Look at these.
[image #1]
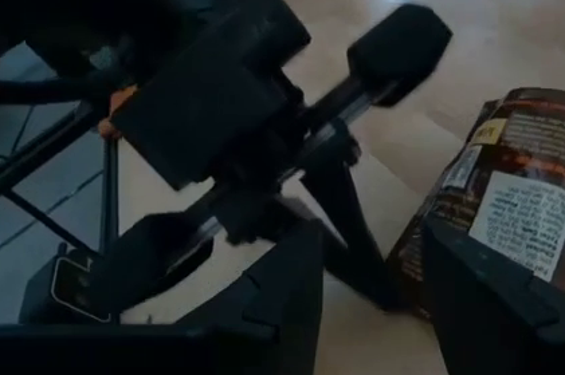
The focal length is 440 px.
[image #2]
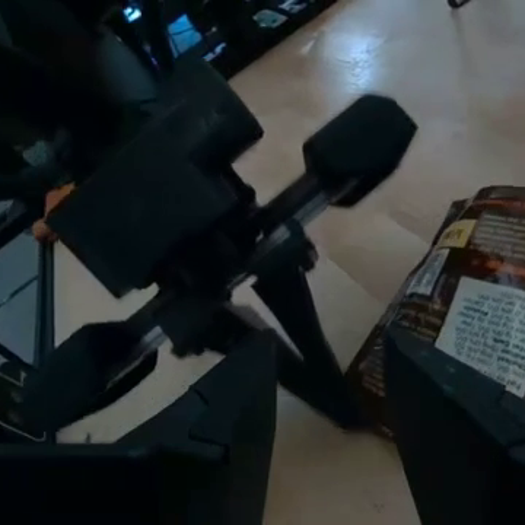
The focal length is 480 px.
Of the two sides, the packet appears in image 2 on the right.
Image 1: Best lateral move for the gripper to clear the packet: left.
